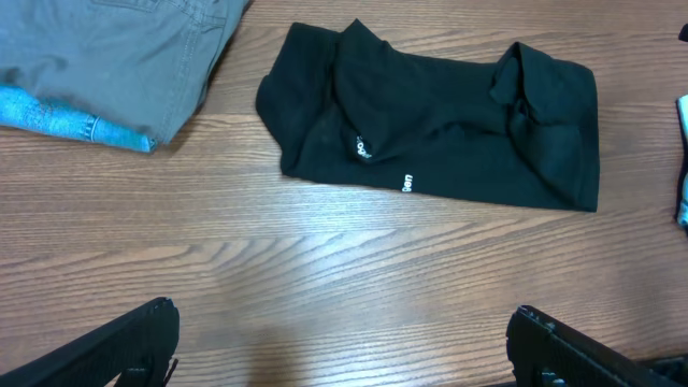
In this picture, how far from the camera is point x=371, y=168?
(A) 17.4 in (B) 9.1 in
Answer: (A)
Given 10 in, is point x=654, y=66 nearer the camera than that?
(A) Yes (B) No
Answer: (B)
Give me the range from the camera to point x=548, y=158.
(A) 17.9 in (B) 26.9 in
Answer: (A)
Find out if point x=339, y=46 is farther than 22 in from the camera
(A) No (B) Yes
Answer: (A)
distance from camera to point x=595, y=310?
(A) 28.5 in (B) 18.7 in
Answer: (B)
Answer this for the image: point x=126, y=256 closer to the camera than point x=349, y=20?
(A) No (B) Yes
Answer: (B)
